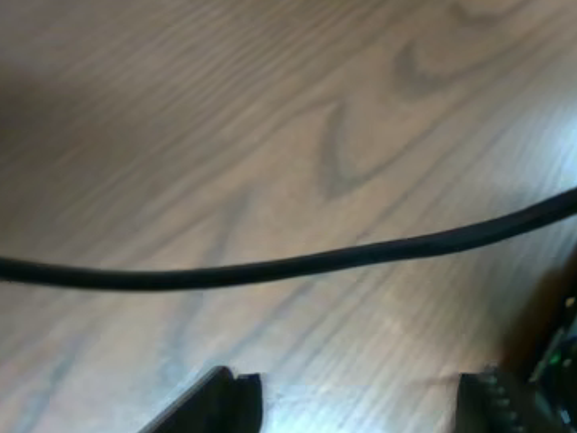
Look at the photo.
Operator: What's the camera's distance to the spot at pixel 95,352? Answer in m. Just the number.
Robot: 0.25
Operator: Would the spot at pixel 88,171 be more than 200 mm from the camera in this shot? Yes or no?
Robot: Yes.
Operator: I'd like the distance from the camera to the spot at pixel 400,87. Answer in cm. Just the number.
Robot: 34
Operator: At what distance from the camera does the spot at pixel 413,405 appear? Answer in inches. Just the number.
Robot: 12
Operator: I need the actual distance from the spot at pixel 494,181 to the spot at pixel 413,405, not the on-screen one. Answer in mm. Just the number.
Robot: 163
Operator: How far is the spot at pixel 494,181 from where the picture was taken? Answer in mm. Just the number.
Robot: 351
